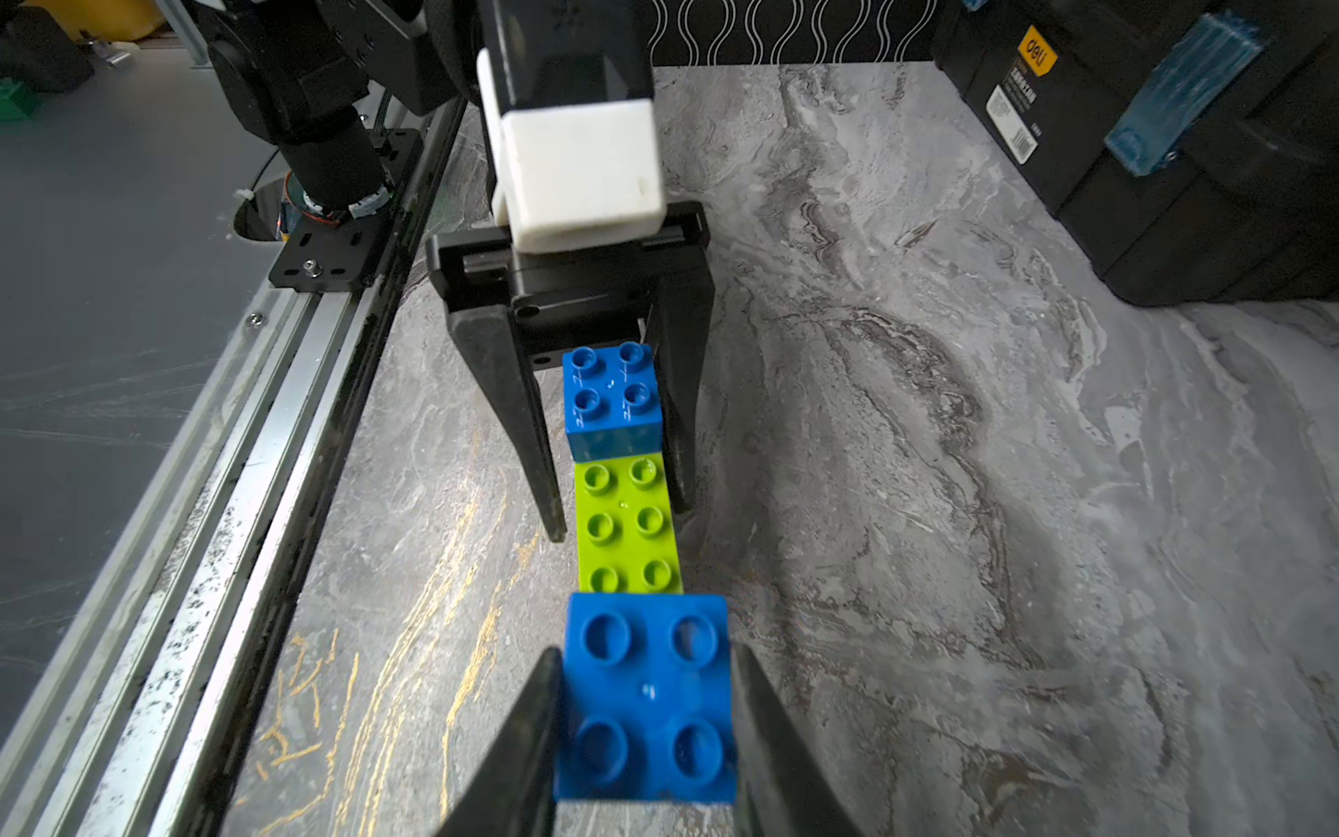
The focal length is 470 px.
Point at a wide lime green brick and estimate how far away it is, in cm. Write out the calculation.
Position in the image: (625, 518)
Endpoints: (577, 534), (672, 522)
Size in the image = √((672 - 577)² + (534 - 522)²) = 96 px
True size ≈ 3.0 cm
Depth = focal length · true size / size in the image = 470 · 3.0 / 96 = 14.7 cm
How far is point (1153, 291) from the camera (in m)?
0.338
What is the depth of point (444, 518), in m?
0.264
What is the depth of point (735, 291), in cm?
35.5
